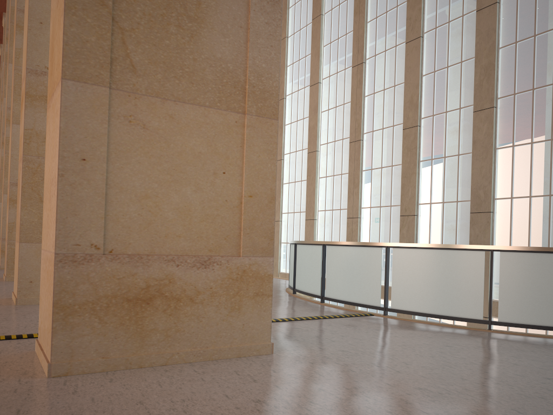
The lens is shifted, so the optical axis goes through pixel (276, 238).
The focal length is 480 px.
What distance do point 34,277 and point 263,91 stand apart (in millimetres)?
7734

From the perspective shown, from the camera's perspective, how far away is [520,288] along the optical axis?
9.66 metres

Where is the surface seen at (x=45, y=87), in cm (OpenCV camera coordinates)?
(-557, -363, 1150)

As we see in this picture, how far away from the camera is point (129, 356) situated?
19.9 feet

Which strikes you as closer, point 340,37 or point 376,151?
point 376,151

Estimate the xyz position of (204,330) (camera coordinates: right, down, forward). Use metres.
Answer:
(-1.00, 1.28, 6.63)

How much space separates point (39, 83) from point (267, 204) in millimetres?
7713

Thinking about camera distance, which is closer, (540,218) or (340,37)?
(540,218)

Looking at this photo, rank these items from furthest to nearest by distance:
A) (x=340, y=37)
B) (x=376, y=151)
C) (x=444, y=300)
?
(x=340, y=37), (x=376, y=151), (x=444, y=300)

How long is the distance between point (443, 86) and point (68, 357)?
1660 centimetres

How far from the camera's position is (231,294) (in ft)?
22.4

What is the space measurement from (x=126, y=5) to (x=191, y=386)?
478 centimetres

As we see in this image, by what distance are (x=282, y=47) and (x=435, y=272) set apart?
20.9 metres

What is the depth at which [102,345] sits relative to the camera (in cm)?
592

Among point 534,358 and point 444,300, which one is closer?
point 534,358

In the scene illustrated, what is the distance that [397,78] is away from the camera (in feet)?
65.3

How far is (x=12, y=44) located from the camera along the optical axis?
2265 cm

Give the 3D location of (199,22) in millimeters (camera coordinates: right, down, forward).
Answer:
(-1059, -2977, 6577)

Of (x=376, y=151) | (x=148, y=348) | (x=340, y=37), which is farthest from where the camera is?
(x=340, y=37)

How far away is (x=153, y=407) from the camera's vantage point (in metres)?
4.71

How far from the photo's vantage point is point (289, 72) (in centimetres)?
2709

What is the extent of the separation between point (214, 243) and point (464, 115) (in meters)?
13.6

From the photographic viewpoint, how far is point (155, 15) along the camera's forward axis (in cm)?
626
